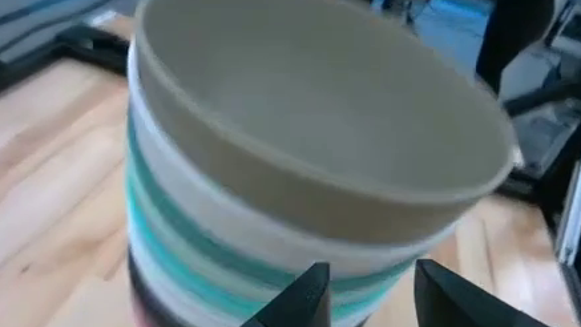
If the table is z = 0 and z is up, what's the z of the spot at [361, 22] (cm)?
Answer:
26.4 cm.
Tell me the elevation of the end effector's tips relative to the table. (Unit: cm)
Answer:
24.7 cm.
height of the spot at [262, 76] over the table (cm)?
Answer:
23.0 cm.
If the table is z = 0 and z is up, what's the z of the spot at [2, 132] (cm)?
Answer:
0.0 cm.
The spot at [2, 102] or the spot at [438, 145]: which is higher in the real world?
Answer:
The spot at [438, 145].
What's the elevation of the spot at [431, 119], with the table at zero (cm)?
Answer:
24.0 cm.
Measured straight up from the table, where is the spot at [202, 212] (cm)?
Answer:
22.7 cm.
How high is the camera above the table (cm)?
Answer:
32.7 cm.
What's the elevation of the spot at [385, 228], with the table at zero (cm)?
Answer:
24.1 cm.
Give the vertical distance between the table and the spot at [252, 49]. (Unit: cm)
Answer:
24.2 cm.
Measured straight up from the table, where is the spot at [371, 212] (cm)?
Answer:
24.8 cm.
